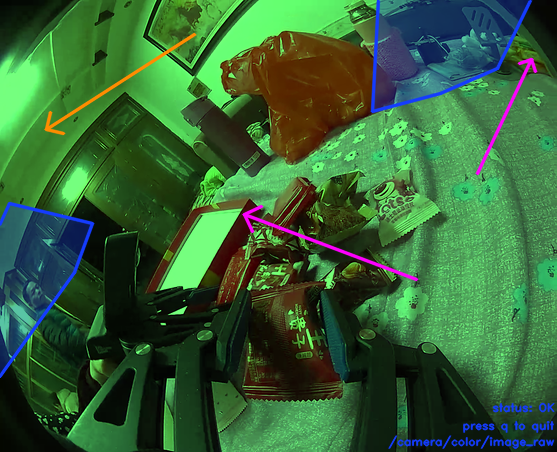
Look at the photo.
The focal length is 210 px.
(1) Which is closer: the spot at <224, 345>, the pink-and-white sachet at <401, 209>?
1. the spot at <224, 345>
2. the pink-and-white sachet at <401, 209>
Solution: 1. the spot at <224, 345>
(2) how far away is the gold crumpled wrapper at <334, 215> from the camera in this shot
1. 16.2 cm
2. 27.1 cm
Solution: 1. 16.2 cm
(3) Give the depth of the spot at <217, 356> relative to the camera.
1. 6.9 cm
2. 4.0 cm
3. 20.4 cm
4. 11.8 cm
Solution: 1. 6.9 cm
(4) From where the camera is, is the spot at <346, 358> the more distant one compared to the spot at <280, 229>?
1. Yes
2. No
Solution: 2. No
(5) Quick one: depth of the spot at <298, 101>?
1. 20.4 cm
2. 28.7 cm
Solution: 2. 28.7 cm
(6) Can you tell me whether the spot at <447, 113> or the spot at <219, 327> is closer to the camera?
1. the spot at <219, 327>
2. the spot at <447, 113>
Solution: 1. the spot at <219, 327>
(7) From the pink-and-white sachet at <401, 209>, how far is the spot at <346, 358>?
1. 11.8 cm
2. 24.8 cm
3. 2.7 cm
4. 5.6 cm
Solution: 1. 11.8 cm
